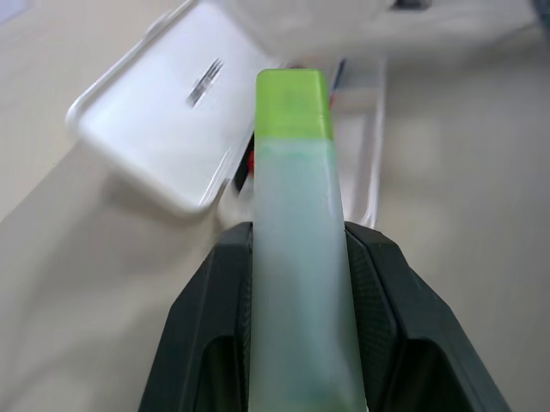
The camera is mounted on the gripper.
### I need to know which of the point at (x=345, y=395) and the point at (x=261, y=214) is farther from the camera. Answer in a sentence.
My answer is the point at (x=261, y=214).

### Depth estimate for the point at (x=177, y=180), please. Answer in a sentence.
It's 20.2 cm away.

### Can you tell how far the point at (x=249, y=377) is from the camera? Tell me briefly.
Maybe 7.2 cm.

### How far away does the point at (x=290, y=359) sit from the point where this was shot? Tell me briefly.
7.3 cm or so.

